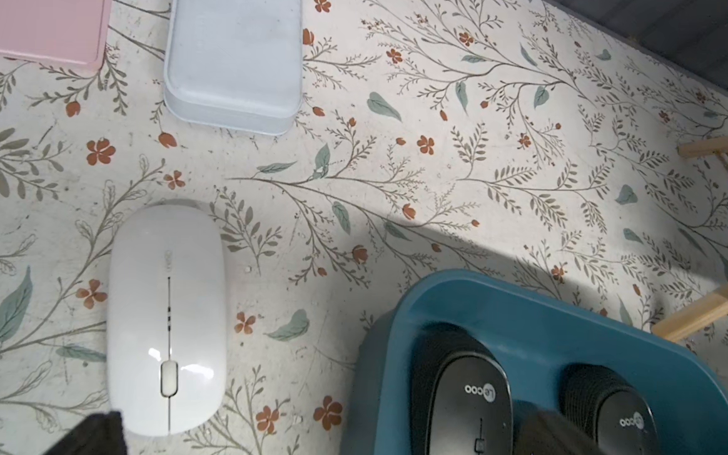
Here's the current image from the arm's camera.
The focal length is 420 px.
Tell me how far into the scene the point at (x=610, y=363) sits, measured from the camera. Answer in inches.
12.6in
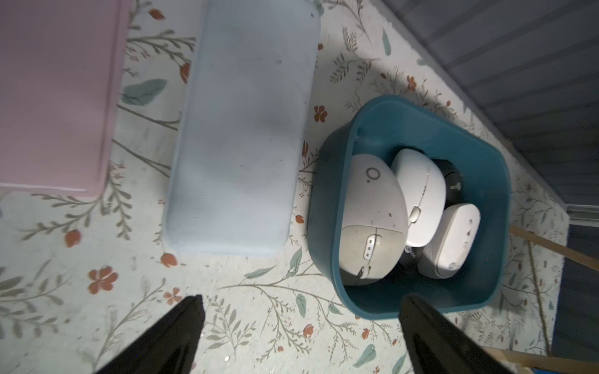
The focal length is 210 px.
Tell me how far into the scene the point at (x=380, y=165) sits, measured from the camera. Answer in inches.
6.6in
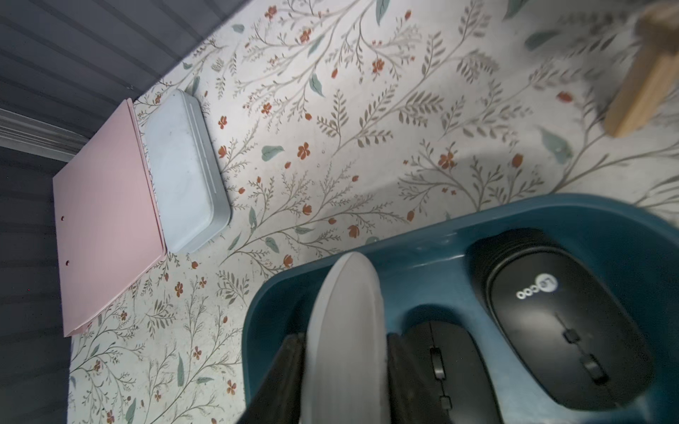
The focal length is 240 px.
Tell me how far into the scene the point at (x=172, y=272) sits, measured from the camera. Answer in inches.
12.6in
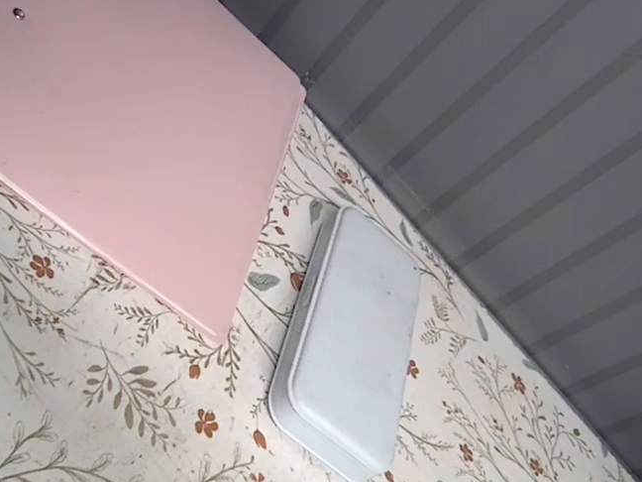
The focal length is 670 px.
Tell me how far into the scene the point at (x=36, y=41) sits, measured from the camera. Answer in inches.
16.7in
